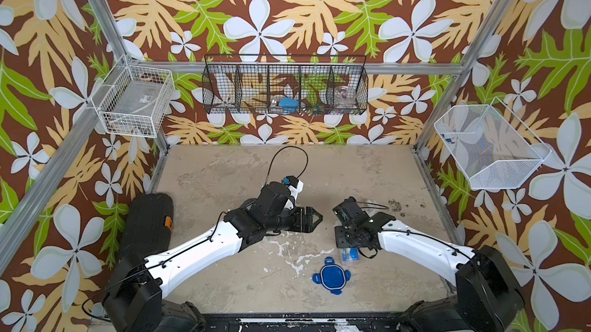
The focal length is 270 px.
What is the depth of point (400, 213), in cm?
101.3
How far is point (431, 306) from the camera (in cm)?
59.7
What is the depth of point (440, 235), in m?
0.957
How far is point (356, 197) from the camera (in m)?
1.069
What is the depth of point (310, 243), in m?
0.938
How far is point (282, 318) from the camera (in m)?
0.797
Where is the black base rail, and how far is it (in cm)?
(379, 331), 76.1 cm
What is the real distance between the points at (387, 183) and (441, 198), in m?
0.240
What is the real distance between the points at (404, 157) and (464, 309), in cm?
85.1
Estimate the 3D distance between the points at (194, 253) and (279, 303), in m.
0.444
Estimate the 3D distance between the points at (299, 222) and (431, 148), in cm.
84.5
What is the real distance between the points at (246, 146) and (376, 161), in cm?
59.8
